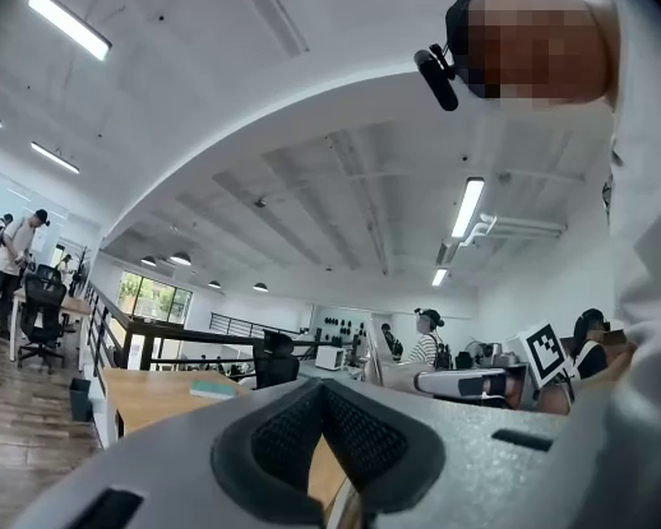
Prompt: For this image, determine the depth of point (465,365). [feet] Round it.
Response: Approximately 14 feet.

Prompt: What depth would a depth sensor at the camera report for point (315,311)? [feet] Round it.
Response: Approximately 21 feet.

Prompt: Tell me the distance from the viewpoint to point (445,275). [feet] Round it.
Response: Approximately 14 feet.

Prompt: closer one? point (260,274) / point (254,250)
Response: Point (254,250).

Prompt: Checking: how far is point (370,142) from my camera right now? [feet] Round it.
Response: Approximately 7 feet.

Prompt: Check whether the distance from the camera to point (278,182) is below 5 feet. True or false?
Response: False.

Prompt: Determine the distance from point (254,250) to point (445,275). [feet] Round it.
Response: Approximately 18 feet.

